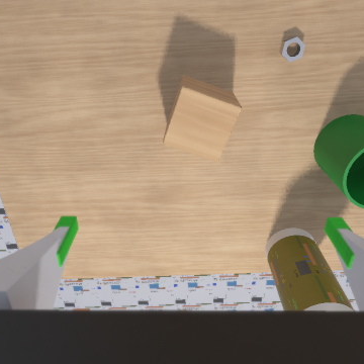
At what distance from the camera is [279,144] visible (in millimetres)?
354

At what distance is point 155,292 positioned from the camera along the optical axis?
1334mm

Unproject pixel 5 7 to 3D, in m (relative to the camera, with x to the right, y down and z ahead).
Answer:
(-0.163, -0.161, 0.300)

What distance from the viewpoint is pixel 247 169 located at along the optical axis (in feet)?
1.206

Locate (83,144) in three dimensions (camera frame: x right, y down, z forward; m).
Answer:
(-0.108, -0.042, 0.358)

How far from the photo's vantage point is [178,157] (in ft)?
1.190

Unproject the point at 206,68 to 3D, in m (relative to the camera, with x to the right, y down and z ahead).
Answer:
(0.024, -0.112, 0.320)

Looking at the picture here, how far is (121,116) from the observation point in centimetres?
34.4

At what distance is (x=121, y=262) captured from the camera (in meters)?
0.431

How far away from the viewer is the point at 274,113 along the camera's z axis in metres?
0.339

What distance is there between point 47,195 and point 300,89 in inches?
12.02

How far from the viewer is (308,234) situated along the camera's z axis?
400 mm

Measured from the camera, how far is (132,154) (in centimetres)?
36.2
